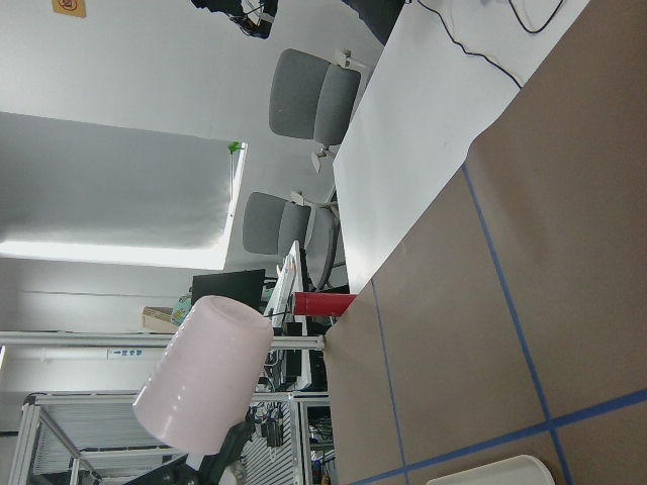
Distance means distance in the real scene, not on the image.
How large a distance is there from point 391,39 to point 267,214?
6.291 ft

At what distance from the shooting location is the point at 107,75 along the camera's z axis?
2.721 metres

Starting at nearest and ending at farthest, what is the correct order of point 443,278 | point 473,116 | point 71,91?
1. point 443,278
2. point 473,116
3. point 71,91

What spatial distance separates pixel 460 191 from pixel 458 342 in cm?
23.9

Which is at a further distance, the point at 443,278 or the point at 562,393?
the point at 443,278

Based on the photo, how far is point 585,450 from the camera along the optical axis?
0.494 meters

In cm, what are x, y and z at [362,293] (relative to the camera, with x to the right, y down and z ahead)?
(9.1, 12.7, 112.4)

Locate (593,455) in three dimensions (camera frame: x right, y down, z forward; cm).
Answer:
(28.0, 22.3, 48.4)

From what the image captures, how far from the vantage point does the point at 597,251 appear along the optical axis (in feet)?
1.629

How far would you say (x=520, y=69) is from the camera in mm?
792

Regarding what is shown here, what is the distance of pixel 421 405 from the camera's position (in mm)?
828

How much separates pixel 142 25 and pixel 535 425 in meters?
2.675

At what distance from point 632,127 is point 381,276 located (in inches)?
24.18

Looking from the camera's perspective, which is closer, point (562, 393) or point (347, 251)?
point (562, 393)

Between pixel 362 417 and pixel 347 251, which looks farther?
pixel 347 251

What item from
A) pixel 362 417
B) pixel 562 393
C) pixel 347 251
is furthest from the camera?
pixel 347 251

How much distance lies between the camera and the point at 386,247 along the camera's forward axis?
1254 mm

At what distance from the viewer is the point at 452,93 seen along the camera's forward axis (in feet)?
3.260

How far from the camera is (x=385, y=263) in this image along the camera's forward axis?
1.007 m

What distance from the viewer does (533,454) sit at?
0.565m

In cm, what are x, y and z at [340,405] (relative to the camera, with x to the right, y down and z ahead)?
(4.0, 43.0, 121.8)

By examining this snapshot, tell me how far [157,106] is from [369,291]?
2396 millimetres

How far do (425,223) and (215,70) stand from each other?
7.580ft
